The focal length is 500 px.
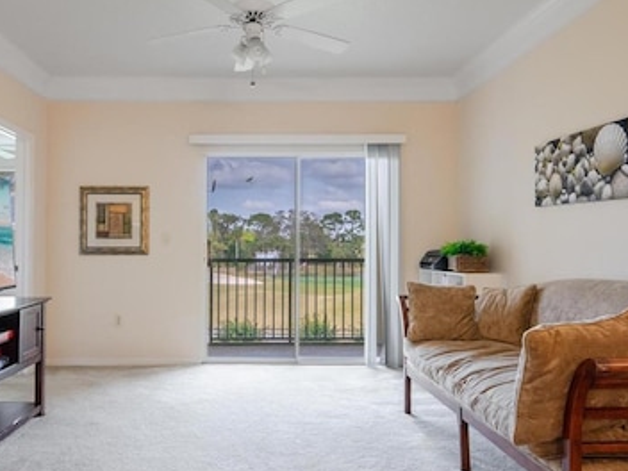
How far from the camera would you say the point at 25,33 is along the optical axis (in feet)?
11.5

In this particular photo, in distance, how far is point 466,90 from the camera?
482 cm

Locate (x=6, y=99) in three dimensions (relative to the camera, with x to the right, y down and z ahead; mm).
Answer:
(-2486, -1100, 3765)

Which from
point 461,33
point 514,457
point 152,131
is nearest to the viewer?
point 514,457

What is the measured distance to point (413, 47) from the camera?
13.5 ft

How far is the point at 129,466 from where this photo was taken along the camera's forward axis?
2517mm

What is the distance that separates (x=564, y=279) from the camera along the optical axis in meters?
3.41

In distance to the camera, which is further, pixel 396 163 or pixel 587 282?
pixel 396 163

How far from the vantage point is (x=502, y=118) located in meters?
4.22

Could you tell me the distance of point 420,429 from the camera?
3232 mm

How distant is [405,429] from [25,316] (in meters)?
2.52

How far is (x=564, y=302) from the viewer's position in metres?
3.03

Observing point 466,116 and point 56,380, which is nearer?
point 56,380

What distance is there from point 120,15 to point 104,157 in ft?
5.59

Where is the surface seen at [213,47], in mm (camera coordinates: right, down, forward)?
(-816, -1495, 3892)

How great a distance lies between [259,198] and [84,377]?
231 centimetres

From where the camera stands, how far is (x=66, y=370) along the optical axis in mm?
4329

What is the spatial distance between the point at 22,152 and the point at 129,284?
1530 mm

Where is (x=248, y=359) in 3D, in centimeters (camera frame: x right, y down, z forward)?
(-67, 122, 489)

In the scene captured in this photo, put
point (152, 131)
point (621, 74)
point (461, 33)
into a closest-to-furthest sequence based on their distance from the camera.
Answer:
point (621, 74) < point (461, 33) < point (152, 131)

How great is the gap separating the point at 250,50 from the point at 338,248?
262cm

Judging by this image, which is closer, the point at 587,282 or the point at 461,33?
the point at 587,282

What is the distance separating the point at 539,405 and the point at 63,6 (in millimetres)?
3463
